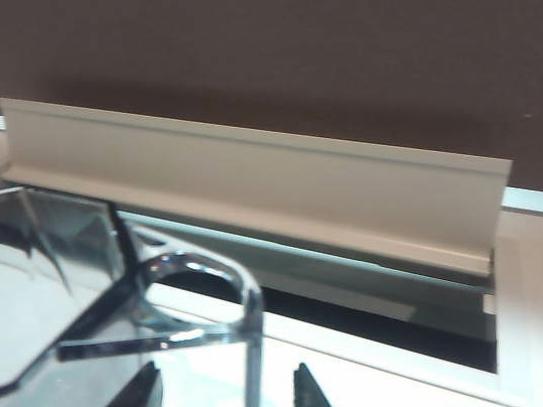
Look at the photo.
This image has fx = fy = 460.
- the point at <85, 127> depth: 0.337 m
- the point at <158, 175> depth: 0.329 m
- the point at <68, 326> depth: 0.215 m
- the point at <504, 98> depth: 0.252 m
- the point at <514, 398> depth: 0.181 m
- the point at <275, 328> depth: 0.217 m
